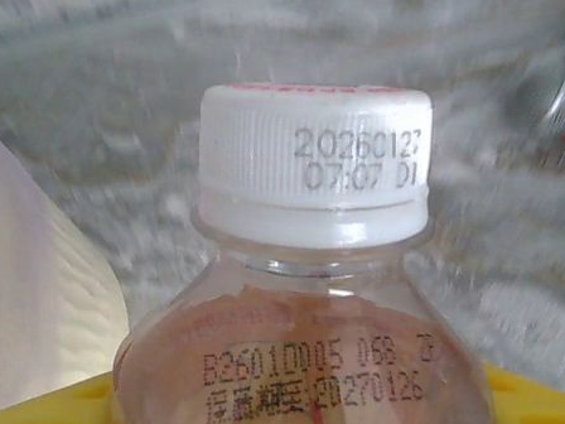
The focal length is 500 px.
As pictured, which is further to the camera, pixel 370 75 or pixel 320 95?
pixel 370 75

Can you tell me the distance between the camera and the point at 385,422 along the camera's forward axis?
62mm

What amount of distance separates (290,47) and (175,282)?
22.0cm

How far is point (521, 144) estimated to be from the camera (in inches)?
15.77

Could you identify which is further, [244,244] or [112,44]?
[112,44]

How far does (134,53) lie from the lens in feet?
1.382

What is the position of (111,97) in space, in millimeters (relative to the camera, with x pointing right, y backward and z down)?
(-142, -408, -95)

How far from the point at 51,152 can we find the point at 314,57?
0.230m

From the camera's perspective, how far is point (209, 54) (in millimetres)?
422

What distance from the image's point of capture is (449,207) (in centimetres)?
38.3

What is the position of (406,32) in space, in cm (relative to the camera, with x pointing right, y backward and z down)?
(10.9, -43.2, -15.7)

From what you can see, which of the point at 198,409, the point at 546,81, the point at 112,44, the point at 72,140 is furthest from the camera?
the point at 112,44

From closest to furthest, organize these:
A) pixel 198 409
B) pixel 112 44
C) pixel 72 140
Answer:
pixel 198 409, pixel 72 140, pixel 112 44

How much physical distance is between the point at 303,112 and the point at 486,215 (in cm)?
34.8

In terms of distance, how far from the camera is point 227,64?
41.9cm

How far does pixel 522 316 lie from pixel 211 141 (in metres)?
0.349

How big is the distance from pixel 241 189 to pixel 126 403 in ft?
0.112

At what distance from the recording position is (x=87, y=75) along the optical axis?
16.29 inches

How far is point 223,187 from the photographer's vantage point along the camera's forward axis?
75 millimetres

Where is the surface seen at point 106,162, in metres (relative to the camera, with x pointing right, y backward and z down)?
(-0.139, -0.390, -0.039)

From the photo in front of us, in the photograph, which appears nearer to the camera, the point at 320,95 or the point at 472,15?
the point at 320,95

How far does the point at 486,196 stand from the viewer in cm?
38.7

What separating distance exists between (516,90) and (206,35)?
0.872ft
